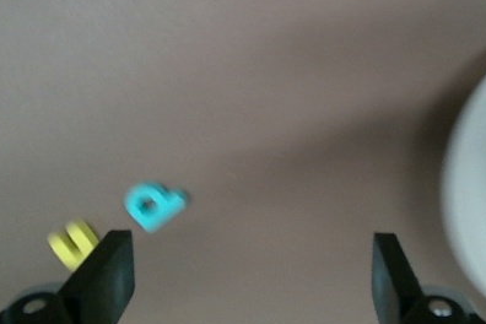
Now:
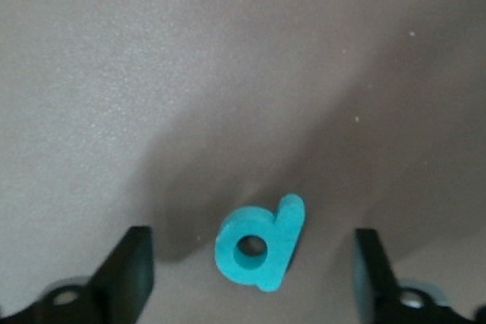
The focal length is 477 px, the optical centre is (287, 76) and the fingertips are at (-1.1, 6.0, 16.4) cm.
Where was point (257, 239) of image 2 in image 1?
[152, 202]
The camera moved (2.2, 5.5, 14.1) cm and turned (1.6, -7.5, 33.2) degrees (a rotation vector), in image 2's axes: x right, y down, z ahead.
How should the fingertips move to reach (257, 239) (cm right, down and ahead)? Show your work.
Match in image 1: (152, 202)
Lens distortion: small
With the camera's turn undone = (152, 202) rotated by (-1.6, 7.5, -33.2) degrees = (306, 249)
Shift in x = 306 − 257 = 49 px
Pixels from centre = 306 − 287 = 19 px
Depth = (focal length × move right − pixels from centre × move ahead) / shift = (477 × 2.2 − 19 × 14.1) / 49 = (1049.4 − 267.9) / 49 = 781.5 / 49 = 15.9 cm
Right of the camera = (x − centre x) × depth / focal length = (257 − 287) × 15.9 / 477 = -1.0 cm
Down from the camera = (y − centre y) × depth / focal length = (239 − 76) × 15.9 / 477 = 5.4 cm
Offset = (right, down, depth) − fingertips = (-1.0, 5.4, 15.9) − (-1.1, 6.0, 16.4) = (0.1, -0.6, -0.5) cm
If I closed now, would that point be between the fingertips? yes
